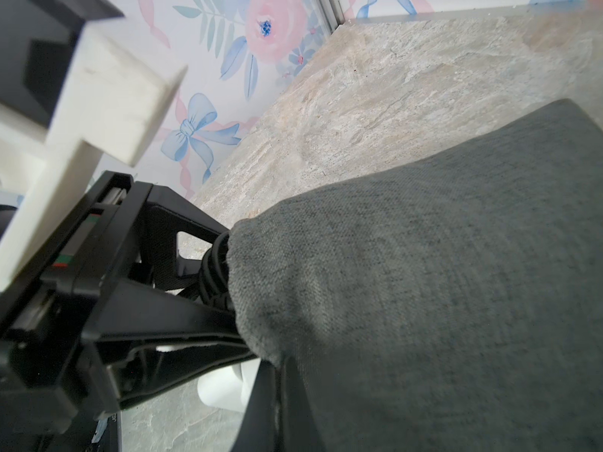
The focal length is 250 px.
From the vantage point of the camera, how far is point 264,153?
44.7 centimetres

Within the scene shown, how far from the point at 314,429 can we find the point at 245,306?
0.042 m

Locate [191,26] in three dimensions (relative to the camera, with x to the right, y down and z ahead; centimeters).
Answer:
(-20.2, -34.0, 44.8)

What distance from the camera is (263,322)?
9.2 centimetres

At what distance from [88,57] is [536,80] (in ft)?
1.185

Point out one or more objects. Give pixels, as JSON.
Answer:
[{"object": "grey cloth pouch", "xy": [463, 273]}]

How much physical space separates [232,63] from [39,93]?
540 millimetres

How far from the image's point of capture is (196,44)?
46.5 centimetres

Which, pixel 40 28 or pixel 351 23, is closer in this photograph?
pixel 40 28

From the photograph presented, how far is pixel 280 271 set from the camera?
3.83 inches

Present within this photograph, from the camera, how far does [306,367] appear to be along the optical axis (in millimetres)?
95

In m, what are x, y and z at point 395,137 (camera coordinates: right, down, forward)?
(0.112, -0.100, 0.318)

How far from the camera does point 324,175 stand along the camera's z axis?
0.348m

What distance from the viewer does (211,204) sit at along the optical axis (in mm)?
459

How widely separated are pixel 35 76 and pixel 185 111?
516mm

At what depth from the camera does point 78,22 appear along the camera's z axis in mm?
57

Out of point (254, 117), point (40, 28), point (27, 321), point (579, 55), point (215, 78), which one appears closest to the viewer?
point (40, 28)
